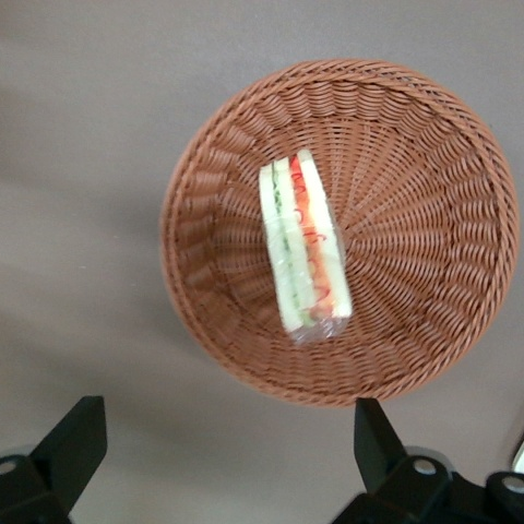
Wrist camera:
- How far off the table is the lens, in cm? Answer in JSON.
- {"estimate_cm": 40.0}
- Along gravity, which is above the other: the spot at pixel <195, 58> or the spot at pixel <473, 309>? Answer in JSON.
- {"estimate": "spot at pixel <473, 309>"}
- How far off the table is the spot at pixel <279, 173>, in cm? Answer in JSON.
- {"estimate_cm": 4.7}
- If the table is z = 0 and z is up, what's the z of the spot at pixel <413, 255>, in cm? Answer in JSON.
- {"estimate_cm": 1.6}
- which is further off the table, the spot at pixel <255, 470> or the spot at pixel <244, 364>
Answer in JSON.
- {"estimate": "spot at pixel <244, 364>"}
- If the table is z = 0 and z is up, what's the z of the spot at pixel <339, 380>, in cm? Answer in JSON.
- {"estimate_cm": 4.2}
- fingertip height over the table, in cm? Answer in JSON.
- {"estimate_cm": 25.6}
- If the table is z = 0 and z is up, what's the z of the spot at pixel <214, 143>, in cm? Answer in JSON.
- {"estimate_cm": 5.0}
